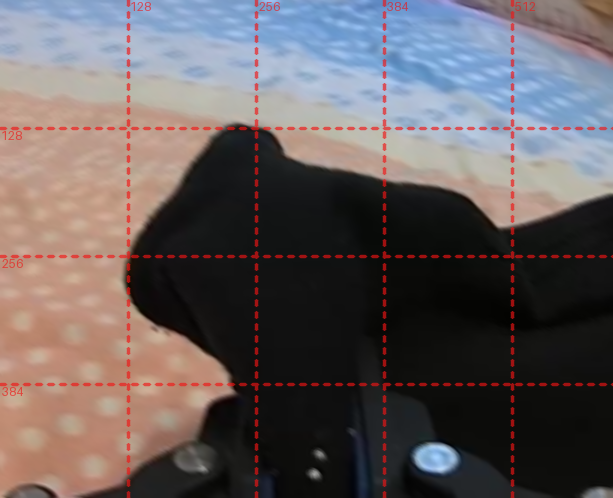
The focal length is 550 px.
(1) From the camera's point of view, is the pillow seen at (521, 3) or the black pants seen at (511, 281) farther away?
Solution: pillow
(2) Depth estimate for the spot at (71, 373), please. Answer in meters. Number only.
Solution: 0.212
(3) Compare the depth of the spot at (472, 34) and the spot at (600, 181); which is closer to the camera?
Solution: spot at (600, 181)
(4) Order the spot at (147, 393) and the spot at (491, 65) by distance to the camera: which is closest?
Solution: spot at (147, 393)
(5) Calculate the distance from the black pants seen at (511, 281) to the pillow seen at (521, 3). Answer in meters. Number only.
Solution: 1.568
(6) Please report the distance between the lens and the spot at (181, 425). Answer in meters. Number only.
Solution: 0.208
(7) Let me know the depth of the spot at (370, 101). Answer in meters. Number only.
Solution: 0.543
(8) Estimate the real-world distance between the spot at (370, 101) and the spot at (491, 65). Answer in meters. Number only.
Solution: 0.390
